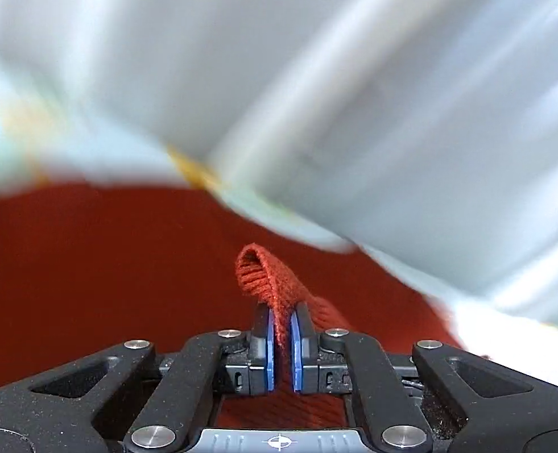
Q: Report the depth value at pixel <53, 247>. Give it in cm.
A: 24.7 cm.
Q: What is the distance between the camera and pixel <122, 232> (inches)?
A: 11.3 in.
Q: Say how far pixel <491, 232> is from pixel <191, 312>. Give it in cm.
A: 43.2 cm.
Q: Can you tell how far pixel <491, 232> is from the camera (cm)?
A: 52.9 cm.
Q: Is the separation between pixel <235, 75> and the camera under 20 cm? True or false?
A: False.
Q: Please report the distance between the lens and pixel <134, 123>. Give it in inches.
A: 16.0 in.
